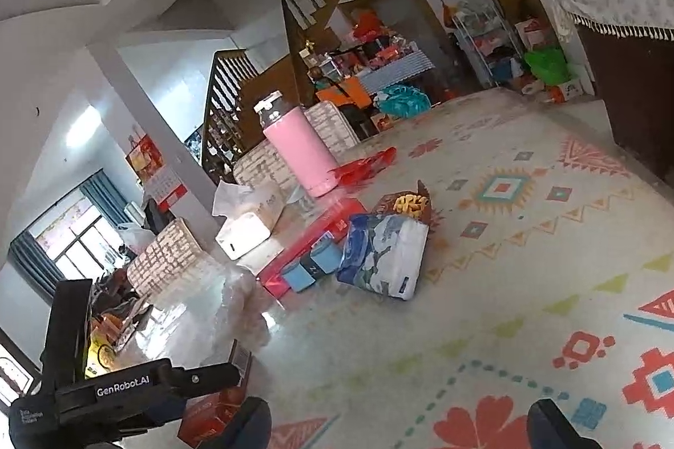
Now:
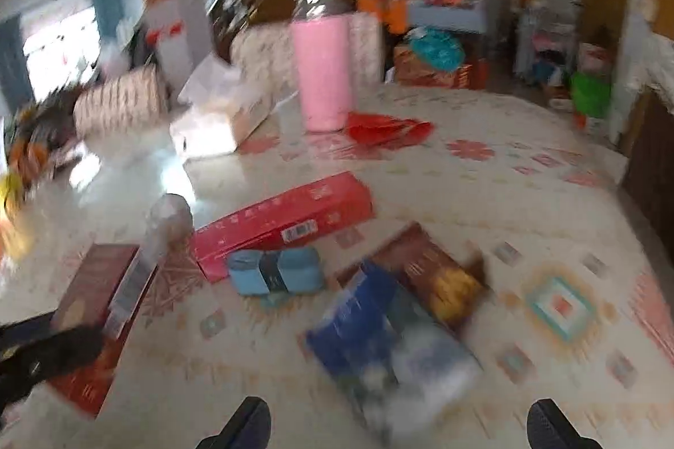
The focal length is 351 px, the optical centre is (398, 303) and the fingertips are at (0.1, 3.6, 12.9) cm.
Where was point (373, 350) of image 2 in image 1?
[364, 249]
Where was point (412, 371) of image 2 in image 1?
[383, 241]
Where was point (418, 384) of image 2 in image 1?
[387, 245]
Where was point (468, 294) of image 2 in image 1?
[417, 203]
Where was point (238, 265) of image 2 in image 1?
[289, 269]
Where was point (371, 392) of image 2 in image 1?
[370, 270]
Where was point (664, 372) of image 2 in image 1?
[601, 179]
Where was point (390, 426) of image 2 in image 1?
[385, 281]
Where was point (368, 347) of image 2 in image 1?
[362, 250]
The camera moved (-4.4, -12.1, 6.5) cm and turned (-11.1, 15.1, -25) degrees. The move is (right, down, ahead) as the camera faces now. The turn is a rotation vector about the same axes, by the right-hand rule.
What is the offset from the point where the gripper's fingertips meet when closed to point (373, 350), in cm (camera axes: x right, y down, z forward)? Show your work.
Match in image 1: (364, 249)
Lens distortion: small
Corrected for the turn = (364, 249) rotated by (11.1, -15.1, 25) degrees = (310, 141)
Disparity in y = 141 − 350 = -209 px
Pixels from centre = 141 − 303 = -162 px
Depth = (focal length × move down − pixels from centre × move ahead) / disparity = (351 × (-12.1) − (-162) × 6.5) / (-209) = (-4247.1 − (-1053)) / (-209) = -3194.1 / (-209) = 15.3 cm
Right of the camera = (x − centre x) × depth / focal length = (373 − 398) × 15.3 / 351 = -1.1 cm
Down from the camera = (y − centre y) × depth / focal length = (350 − 303) × 15.3 / 351 = 2.0 cm
From the fingertips = (right, down, depth) − fingertips = (-1.1, 2.0, 15.3) − (0.1, 3.6, 12.9) = (-1.2, -1.6, 2.4) cm
Between the fingers? no
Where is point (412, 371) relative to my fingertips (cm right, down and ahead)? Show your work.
Match in image 1: (383, 241)
Lens distortion: small
Corrected for the turn = (383, 241) rotated by (11.1, -15.1, 25) degrees = (333, 144)
Disparity in y = 144 − 371 = -227 px
Pixels from centre = 144 − 303 = -159 px
Depth = (focal length × move down − pixels from centre × move ahead) / disparity = (351 × (-12.1) − (-159) × 6.5) / (-227) = (-4247.1 − (-1033.5)) / (-227) = -3213.6 / (-227) = 14.2 cm
Right of the camera = (x − centre x) × depth / focal length = (412 − 398) × 14.2 / 351 = 0.6 cm
Down from the camera = (y − centre y) × depth / focal length = (371 − 303) × 14.2 / 351 = 2.8 cm
From the fingertips = (right, down, depth) − fingertips = (0.6, 2.8, 14.2) − (0.1, 3.6, 12.9) = (0.5, -0.8, 1.3) cm
Between the fingers? maybe
